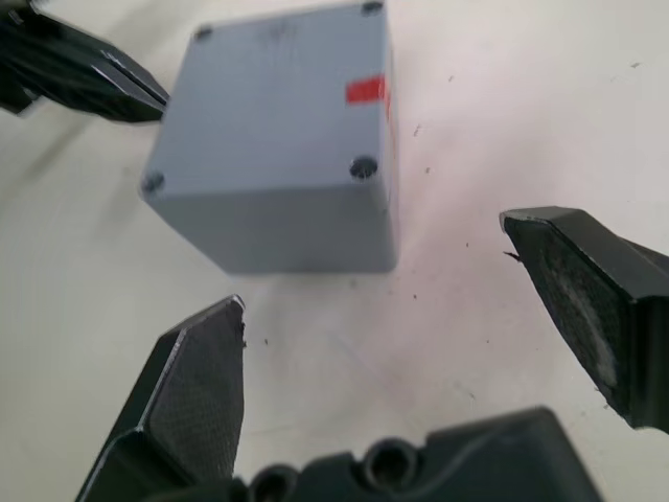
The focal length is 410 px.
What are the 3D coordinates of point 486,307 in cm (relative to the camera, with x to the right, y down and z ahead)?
(5.1, 2.0, 13.9)

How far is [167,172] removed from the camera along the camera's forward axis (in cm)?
12.0

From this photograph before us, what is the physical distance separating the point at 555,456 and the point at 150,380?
63mm

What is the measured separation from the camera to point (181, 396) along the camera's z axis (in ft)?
0.238

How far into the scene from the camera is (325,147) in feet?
0.361

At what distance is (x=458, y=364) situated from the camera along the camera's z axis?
0.133 metres

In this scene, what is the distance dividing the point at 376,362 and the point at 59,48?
0.178m

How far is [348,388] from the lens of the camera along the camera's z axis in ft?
0.452

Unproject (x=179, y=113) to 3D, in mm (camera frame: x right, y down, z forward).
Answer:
(-51, -44, 131)

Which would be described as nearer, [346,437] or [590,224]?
[590,224]

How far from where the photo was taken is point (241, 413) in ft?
0.298

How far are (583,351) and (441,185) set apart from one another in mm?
94

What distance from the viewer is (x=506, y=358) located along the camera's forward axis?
13.1cm

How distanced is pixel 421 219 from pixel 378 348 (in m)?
0.051

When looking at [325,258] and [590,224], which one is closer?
[590,224]

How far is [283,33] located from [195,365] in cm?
10.9

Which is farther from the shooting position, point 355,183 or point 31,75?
point 31,75

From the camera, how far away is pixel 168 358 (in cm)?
7.5

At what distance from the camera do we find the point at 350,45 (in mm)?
125

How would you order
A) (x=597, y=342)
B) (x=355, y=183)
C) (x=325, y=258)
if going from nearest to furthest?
1. (x=597, y=342)
2. (x=355, y=183)
3. (x=325, y=258)

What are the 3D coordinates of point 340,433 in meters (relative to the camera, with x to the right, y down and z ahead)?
(0.001, 0.060, 0.132)

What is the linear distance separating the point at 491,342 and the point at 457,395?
0.021m

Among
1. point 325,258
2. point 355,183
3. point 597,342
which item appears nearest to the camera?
point 597,342
